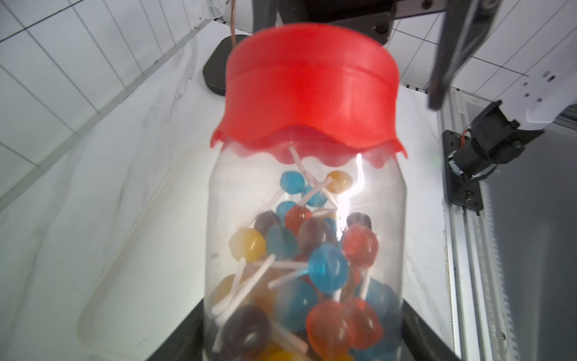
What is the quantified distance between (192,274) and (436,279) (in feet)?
1.285

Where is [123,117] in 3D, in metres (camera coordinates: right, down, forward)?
(-0.341, -0.115, 0.393)

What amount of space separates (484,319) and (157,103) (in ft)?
2.307

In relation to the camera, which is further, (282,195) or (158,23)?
(158,23)

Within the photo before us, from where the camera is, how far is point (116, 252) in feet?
0.950

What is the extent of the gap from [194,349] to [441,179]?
0.517 meters

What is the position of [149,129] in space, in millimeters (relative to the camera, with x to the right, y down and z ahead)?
(-288, -93, 390)

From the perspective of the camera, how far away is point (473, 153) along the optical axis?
0.410m

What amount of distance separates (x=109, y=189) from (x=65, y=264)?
10.8 centimetres

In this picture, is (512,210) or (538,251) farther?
(512,210)

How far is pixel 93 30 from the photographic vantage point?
36.5 centimetres

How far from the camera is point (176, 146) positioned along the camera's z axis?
15.08 inches

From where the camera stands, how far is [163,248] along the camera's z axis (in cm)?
29.7

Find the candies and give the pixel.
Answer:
[328,268]

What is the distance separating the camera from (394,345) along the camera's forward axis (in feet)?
0.209

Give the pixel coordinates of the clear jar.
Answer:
(225, 194)

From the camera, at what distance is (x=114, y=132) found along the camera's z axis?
376 millimetres

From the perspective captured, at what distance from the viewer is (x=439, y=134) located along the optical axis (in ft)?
1.671

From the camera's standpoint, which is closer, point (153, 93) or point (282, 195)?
point (282, 195)
